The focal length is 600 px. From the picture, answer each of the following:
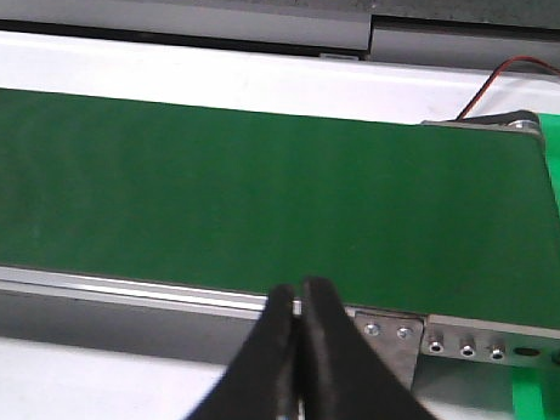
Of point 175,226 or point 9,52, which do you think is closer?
point 175,226

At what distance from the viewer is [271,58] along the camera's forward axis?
564 mm

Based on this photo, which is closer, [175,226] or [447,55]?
[175,226]

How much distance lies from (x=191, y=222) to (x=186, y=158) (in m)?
0.054

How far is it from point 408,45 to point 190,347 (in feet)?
1.166

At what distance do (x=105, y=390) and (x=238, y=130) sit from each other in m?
0.171

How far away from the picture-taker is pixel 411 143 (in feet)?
1.233

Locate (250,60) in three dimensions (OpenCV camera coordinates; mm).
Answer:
(-28, -143, 564)

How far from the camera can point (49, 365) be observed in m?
0.348

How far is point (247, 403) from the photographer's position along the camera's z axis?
7.6 centimetres

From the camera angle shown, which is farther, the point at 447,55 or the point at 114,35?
the point at 114,35

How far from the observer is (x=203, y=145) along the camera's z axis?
0.376 metres

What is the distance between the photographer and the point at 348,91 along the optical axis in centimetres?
52.7

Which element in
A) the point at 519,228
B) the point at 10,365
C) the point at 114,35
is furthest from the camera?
the point at 114,35

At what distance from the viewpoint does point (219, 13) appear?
0.557 meters

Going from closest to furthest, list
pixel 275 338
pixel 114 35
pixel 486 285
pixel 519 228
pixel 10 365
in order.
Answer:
1. pixel 275 338
2. pixel 486 285
3. pixel 519 228
4. pixel 10 365
5. pixel 114 35

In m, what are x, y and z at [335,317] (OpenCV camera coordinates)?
(0.009, 0.017, 0.097)

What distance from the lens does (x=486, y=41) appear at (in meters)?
0.533

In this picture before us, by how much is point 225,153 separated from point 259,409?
0.305 metres

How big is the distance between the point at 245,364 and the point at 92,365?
0.290 metres

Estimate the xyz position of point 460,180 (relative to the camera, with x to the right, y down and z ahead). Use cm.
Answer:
(10.8, -1.8, 35.3)

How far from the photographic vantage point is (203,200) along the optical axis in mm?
344

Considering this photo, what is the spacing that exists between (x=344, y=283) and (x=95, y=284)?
0.412 ft
